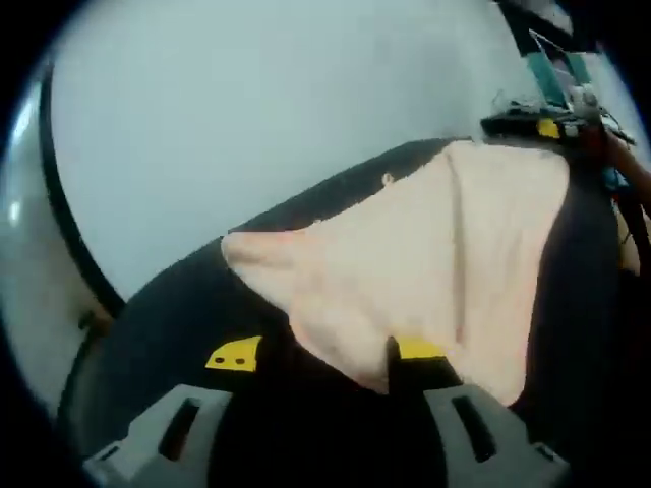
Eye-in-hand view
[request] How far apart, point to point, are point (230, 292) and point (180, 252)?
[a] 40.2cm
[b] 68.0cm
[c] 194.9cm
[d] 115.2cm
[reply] a
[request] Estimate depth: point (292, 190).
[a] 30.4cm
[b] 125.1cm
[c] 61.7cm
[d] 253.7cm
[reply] c
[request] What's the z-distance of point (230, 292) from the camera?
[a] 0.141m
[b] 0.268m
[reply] b
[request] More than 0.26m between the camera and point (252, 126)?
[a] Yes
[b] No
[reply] a
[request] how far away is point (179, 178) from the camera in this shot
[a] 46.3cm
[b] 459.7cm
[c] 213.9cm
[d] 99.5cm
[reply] a
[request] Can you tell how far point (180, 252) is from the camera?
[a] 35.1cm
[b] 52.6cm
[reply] b
